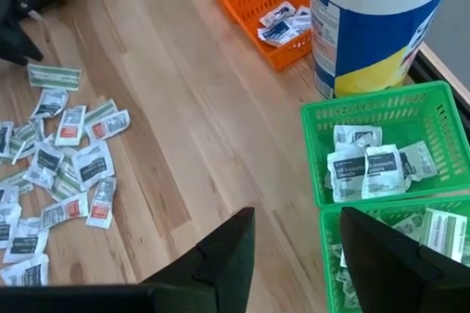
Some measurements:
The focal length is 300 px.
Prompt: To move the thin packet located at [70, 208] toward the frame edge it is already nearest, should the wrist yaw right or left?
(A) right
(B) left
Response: A

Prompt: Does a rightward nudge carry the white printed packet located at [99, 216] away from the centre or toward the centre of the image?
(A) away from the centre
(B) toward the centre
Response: B

